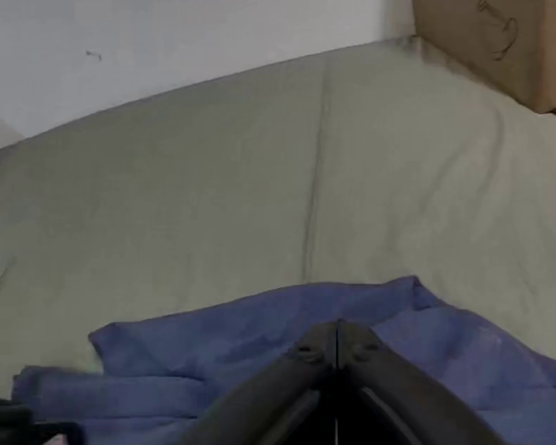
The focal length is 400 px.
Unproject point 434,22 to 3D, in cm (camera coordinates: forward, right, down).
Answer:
(87.2, 39.3, -50.6)

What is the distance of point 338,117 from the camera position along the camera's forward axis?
2.256 ft

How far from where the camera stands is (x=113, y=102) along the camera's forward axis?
3.552 feet

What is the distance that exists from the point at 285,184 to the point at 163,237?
0.604ft

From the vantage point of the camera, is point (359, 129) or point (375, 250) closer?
point (375, 250)

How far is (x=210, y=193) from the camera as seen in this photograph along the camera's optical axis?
1.923ft

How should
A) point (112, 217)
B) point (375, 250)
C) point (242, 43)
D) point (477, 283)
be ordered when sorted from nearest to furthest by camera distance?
point (477, 283) < point (375, 250) < point (112, 217) < point (242, 43)

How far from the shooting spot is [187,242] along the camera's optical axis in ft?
1.68

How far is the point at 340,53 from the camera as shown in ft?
3.27

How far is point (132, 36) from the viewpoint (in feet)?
3.19

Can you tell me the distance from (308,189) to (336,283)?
0.17m

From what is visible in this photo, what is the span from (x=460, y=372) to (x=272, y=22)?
977mm

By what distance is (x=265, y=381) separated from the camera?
0.09 meters

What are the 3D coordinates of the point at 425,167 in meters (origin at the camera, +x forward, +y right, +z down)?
(0.512, 0.199, -0.072)

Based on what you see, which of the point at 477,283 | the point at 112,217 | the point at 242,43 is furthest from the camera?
the point at 242,43

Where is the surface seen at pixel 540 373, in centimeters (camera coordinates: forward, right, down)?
(26.1, 20.3, 13.0)

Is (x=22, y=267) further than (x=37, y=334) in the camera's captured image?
Yes

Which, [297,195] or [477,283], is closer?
[477,283]

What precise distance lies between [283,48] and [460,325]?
93.2 centimetres

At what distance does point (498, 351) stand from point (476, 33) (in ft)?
2.22

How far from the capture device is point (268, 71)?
993 mm

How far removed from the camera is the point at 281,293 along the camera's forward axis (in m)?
0.41

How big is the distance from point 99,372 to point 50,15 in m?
0.99
